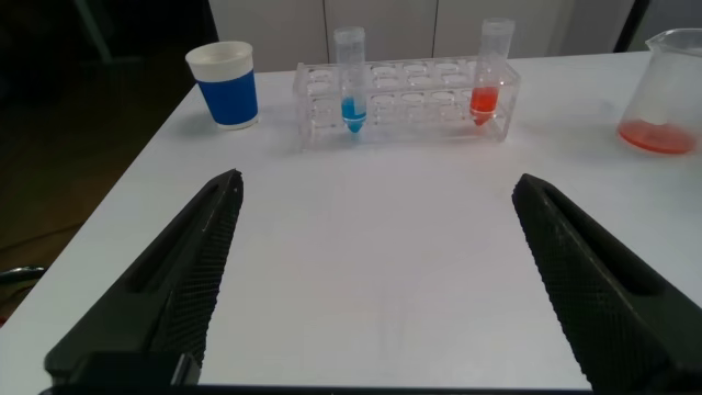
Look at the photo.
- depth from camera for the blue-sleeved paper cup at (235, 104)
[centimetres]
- Around 43.8 cm
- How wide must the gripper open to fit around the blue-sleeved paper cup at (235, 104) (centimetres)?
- Around 6.5 cm
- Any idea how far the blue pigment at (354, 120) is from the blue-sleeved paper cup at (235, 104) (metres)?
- Around 0.155 m
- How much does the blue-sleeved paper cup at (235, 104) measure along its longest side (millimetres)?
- Around 106 mm
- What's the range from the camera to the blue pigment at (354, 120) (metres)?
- Around 0.396 m
